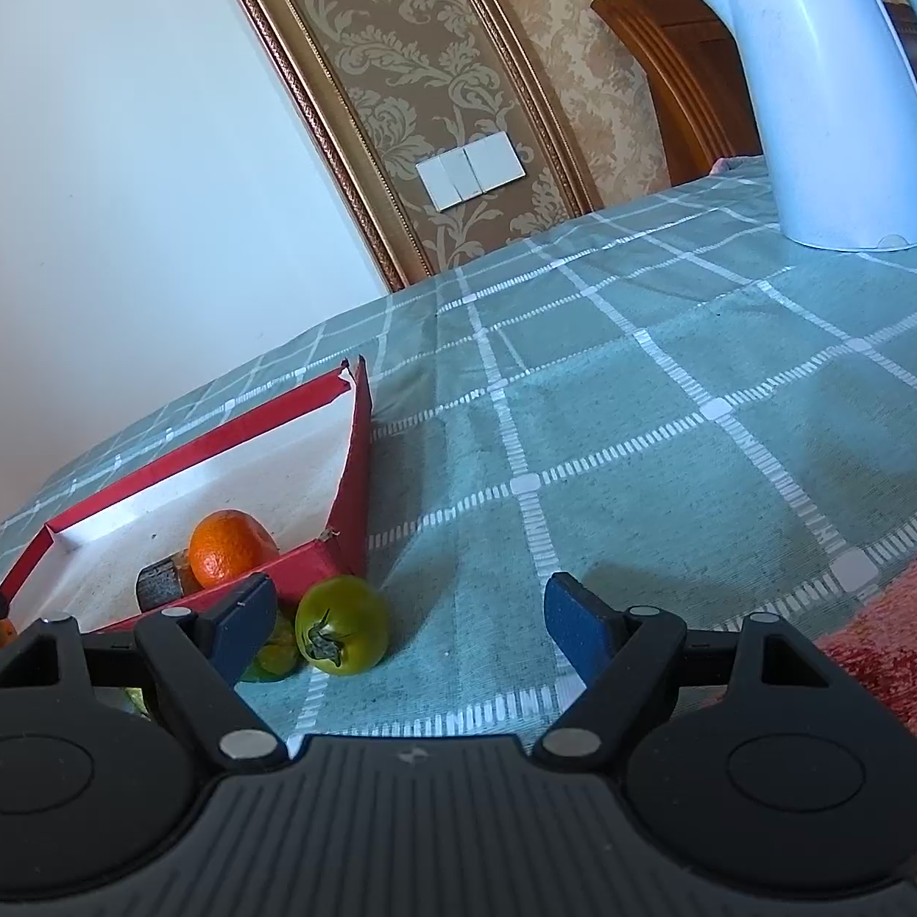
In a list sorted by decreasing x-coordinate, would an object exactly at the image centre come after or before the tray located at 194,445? Before.
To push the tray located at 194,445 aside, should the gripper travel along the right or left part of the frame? Left.
